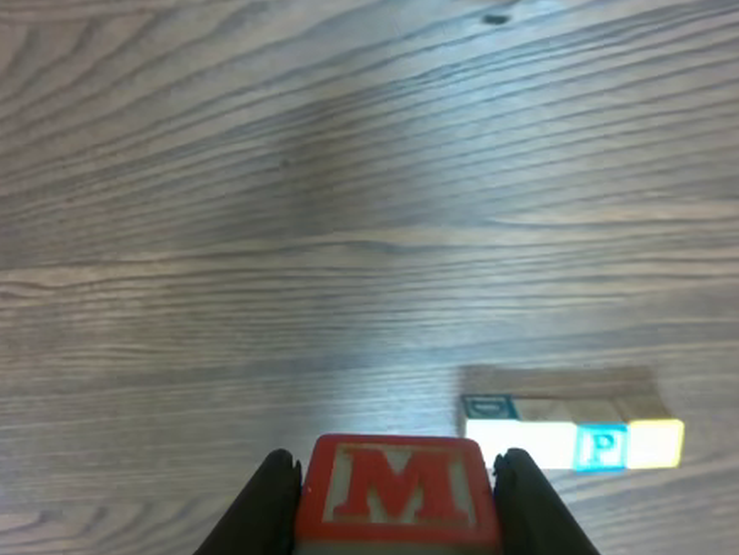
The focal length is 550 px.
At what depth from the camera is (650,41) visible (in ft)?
0.89

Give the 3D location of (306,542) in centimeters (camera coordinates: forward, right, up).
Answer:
(7.2, -0.8, -3.5)

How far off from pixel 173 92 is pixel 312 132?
73 mm

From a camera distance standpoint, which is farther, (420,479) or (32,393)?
(32,393)

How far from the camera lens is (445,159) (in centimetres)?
29.1

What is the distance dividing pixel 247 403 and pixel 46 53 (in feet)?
0.71

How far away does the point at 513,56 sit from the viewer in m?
0.28

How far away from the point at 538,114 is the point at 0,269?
0.31 m

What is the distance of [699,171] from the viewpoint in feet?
0.94

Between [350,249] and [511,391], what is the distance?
130mm

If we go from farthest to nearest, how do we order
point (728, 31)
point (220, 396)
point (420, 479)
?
point (220, 396) → point (728, 31) → point (420, 479)

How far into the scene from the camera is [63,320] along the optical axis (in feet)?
1.06

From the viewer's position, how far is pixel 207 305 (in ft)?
1.04

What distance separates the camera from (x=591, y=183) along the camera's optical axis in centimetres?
29.1

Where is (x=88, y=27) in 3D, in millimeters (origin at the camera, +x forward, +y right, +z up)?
(279, -140, 124)

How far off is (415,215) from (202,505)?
233 mm

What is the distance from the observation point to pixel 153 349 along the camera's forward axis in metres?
0.33

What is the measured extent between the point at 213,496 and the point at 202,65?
0.854 feet

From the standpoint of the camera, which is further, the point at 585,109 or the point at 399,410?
the point at 399,410

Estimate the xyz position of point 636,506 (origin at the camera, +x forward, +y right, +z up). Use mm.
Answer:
(348, 175, -150)

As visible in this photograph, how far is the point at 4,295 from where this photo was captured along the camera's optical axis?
321 millimetres

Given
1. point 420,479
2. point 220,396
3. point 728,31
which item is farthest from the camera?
point 220,396

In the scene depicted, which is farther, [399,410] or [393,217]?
[399,410]
